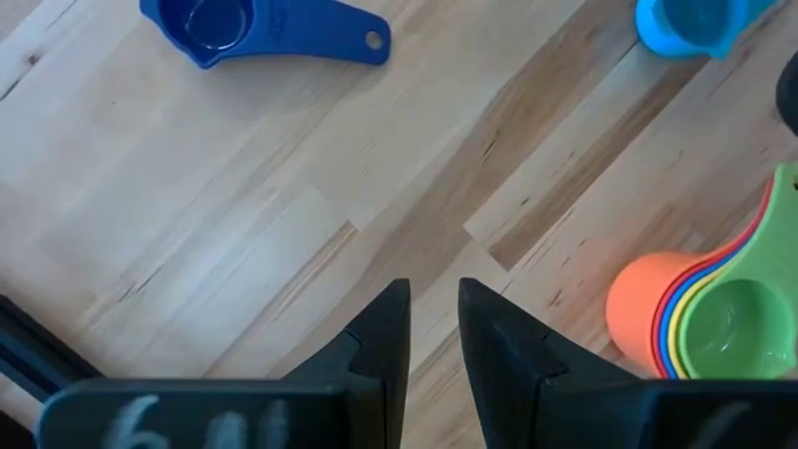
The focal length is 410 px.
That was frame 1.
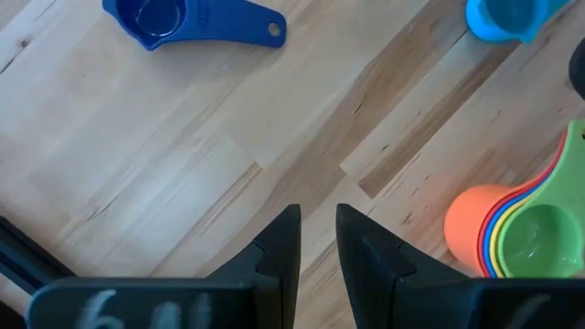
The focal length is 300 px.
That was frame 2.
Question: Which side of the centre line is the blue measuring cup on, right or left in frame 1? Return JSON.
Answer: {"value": "left"}

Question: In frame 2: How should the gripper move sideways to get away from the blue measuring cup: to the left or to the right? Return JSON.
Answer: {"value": "right"}

